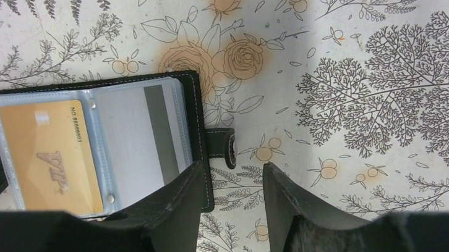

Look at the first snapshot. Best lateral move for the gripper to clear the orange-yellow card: right.
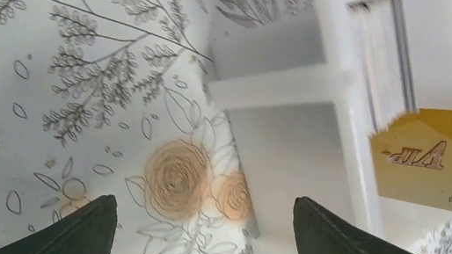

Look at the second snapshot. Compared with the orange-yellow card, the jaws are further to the left in the image.
